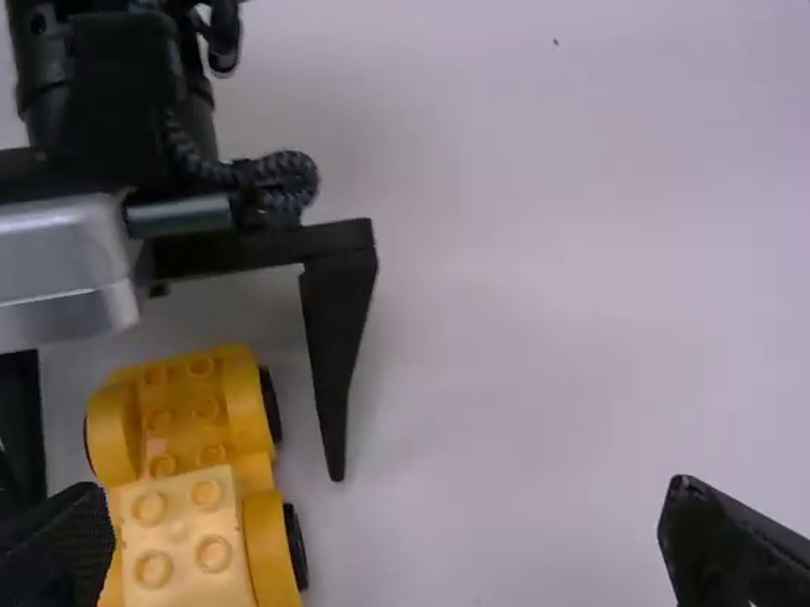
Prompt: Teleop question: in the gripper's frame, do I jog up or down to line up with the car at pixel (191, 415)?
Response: down

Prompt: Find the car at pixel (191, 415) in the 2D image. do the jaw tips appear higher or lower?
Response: lower

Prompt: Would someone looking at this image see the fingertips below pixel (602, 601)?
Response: no

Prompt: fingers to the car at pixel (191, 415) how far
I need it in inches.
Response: 4.5

